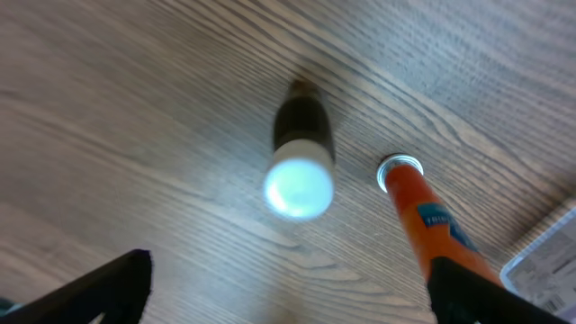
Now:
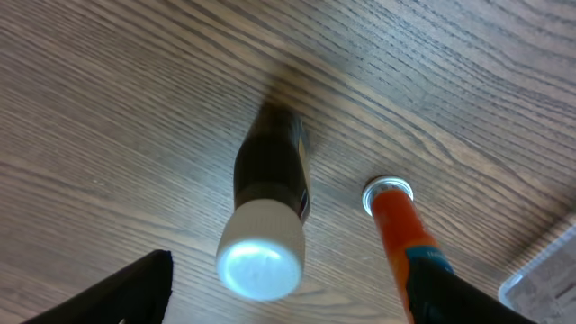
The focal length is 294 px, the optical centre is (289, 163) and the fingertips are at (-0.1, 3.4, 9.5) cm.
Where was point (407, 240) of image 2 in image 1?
[417, 200]
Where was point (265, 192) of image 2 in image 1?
[304, 133]
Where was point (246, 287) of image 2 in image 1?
[287, 200]
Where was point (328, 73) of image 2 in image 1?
[352, 56]
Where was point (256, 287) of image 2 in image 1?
[295, 200]
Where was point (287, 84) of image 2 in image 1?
[316, 65]
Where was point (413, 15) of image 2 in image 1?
[430, 9]
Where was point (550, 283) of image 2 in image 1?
[548, 261]
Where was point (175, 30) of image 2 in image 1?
[223, 13]
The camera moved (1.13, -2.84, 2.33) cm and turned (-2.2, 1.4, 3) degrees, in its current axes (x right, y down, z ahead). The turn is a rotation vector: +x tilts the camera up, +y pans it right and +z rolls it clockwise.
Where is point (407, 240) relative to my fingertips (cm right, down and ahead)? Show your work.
Match in image 1: (417, 200)
Lens distortion: small
Without the rotation = (417, 200) rotated by (2.2, -1.4, -3) degrees = (410, 182)
Parallax in y = 182 − 240 = -58 px
Pixels from centre = 182 − 163 = 19 px
Depth = (focal length × move down − pixels from centre × move ahead) / parallax = (294 × (-2.84) − 19 × 2.33) / (-58) = (-834.96 − 44.27) / (-58) = -879.23 / (-58) = 15.2 cm
Right of the camera = (x − centre x) × depth / focal length = (407 − 289) × 15.2 / 294 = 6.1 cm
Down from the camera = (y − centre y) × depth / focal length = (240 − 163) × 15.2 / 294 = 4.0 cm
Offset = (right, down, depth) − fingertips = (6.1, 4.0, 15.2) − (-0.1, 3.4, 9.5) = (6.2, 0.6, 5.7) cm
Between the fingers? no
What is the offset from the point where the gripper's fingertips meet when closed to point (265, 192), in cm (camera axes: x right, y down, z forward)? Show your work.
Match in image 1: (304, 133)
Lens distortion: small
Without the rotation = (304, 133) rotated by (2.2, -1.4, -3) degrees = (295, 121)
Parallax in y = 121 − 192 = -71 px
Pixels from centre = 121 − 163 = -42 px
Depth = (focal length × move down − pixels from centre × move ahead) / parallax = (294 × (-2.84) − (-42) × 2.33) / (-71) = (-834.96 − (-97.86)) / (-71) = -737.1 / (-71) = 10.4 cm
Right of the camera = (x − centre x) × depth / focal length = (265 − 289) × 10.4 / 294 = -0.8 cm
Down from the camera = (y − centre y) × depth / focal length = (192 − 163) × 10.4 / 294 = 1.0 cm
Offset = (right, down, depth) − fingertips = (-0.8, 1.0, 10.4) − (-0.1, 3.4, 9.5) = (-0.7, -2.4, 0.9) cm
Between the fingers? no
